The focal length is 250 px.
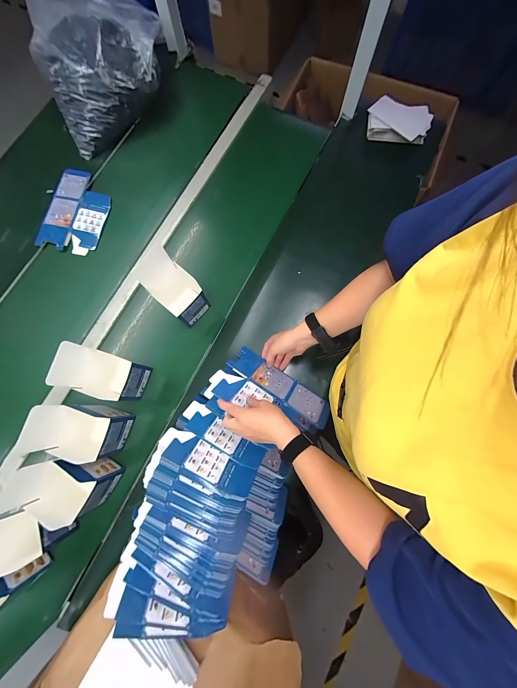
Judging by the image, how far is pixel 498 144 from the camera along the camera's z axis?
1.49m

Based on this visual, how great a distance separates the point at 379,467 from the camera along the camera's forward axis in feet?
0.72

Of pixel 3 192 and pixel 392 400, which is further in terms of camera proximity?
pixel 3 192

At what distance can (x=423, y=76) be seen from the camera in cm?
136.7

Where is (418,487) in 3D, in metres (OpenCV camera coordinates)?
(0.121, 0.109, 0.189)

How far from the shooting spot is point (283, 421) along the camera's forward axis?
1.322ft

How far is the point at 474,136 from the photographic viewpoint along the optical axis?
4.861ft

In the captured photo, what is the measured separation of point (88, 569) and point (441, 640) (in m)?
0.63

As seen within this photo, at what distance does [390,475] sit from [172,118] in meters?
1.05

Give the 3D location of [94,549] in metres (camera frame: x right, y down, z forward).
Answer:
(-0.337, 0.423, 0.515)

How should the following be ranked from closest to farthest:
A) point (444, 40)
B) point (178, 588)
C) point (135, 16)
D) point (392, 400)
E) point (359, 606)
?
point (392, 400), point (178, 588), point (135, 16), point (359, 606), point (444, 40)

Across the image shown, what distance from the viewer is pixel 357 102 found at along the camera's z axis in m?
0.70

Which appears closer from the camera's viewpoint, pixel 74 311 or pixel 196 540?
pixel 196 540

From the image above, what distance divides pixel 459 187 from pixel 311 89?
1.21 metres

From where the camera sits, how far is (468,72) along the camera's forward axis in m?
1.34

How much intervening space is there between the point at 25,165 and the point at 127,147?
0.33 m

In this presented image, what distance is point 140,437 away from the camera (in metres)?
0.59

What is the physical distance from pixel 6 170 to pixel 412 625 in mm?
1289

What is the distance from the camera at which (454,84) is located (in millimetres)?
1383

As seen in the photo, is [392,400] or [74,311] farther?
[74,311]

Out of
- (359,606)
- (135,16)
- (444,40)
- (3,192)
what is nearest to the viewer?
(135,16)

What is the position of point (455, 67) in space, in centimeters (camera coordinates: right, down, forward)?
(105.0, -147.3, 133.3)

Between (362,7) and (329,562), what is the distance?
304.6 centimetres
